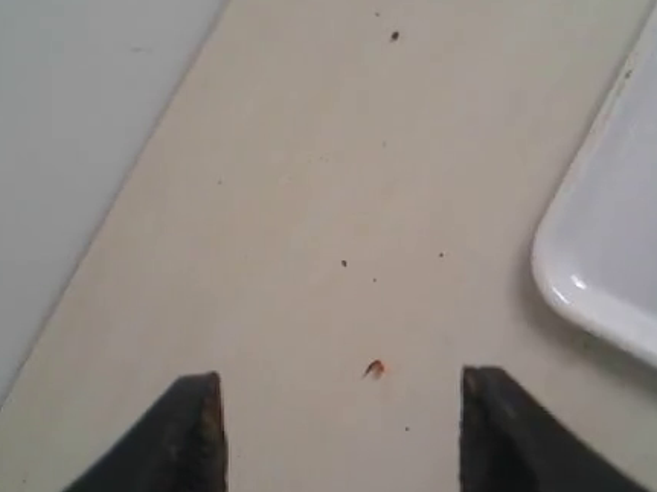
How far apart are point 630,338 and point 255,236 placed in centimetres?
20.0

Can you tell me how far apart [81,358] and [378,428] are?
201 millimetres

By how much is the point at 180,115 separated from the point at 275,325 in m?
0.140

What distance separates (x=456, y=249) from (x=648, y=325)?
9.1 cm

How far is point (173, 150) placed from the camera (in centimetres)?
44.7

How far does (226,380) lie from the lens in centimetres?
42.0

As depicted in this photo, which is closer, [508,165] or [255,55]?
[508,165]

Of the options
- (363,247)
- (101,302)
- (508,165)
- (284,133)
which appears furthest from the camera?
(101,302)

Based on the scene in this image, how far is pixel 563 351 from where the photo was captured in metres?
0.339

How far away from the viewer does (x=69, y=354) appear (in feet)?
1.553

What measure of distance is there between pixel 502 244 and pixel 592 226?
4.1 centimetres

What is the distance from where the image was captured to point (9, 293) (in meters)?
0.444

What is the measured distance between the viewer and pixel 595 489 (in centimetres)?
8.1

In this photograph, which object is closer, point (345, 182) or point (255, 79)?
point (345, 182)

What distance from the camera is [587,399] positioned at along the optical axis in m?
0.334

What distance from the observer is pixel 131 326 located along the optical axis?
453 millimetres

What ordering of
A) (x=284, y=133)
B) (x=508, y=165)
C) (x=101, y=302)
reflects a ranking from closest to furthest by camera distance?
1. (x=508, y=165)
2. (x=284, y=133)
3. (x=101, y=302)

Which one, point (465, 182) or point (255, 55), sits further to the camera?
point (255, 55)

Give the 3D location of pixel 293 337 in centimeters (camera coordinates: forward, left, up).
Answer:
(40.2, 1.9, -4.9)

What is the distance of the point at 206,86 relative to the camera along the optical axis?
1.441 feet

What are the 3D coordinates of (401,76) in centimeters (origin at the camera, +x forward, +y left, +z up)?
(38.4, -3.8, 8.7)

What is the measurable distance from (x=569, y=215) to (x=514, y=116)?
0.056 meters

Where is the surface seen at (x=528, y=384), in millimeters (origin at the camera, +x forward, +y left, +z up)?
(346, -91, -63)
